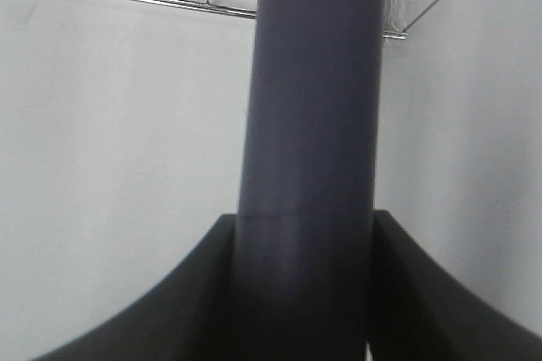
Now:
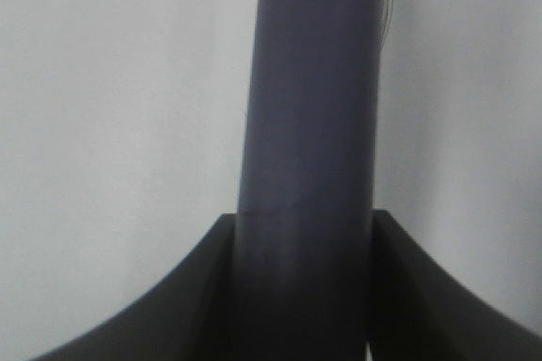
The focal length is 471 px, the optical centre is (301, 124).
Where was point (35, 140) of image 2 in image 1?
[51, 276]
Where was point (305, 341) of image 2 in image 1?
moved
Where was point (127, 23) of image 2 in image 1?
[127, 189]
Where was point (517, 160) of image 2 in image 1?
hidden
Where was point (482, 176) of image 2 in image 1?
hidden
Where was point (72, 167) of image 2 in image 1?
[78, 296]
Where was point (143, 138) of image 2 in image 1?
[132, 274]
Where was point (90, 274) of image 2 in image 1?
out of view
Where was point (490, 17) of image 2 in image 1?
[389, 190]
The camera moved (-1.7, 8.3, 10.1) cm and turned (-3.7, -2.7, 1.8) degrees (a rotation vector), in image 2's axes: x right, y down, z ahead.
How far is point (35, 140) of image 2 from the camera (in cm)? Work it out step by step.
Match in image 1: (51, 276)
Lens distortion: small
Without the rotation = (51, 276) rotated by (3.7, 2.7, -1.8) degrees = (87, 247)
Shift in y = 247 − 140 = 107 px
Pixels from centre = 247 − 124 = 123 px
Depth = (focal length × move down − pixels from centre × move ahead) / shift = (471 × 8.3 − 123 × 10.1) / 107 = (3909.3 − 1242.3) / 107 = 2667 / 107 = 24.9 cm
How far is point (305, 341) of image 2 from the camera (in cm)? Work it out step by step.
Match in image 1: it moved, so can't triangulate
Depth by eye ≈ 8.9 cm
